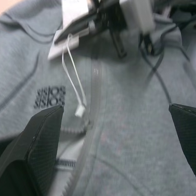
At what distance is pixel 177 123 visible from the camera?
0.093 m

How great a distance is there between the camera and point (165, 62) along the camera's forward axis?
9.74 inches

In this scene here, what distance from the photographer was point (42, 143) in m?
0.068

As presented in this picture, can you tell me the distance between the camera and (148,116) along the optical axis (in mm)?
190

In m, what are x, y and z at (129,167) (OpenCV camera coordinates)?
(0.030, 0.066, 0.151)

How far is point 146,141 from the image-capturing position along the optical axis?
0.172 m

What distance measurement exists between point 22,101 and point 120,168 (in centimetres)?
12.6

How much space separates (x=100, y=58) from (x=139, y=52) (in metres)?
0.062

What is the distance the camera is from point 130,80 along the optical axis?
0.209m

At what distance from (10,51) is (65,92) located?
0.408 ft

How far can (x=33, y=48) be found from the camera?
0.789 feet

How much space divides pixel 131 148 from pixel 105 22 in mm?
152

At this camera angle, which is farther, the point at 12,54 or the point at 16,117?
the point at 12,54

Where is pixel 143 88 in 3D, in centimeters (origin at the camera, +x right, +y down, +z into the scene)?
(6.0, -1.2, 20.9)

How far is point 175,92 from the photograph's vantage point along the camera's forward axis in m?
0.218

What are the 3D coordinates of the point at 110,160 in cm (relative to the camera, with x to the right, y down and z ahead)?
(1.2, 5.8, 14.8)

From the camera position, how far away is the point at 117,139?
161 mm

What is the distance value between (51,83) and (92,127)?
0.250 feet

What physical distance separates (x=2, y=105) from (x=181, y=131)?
171 millimetres

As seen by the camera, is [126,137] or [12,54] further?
[12,54]
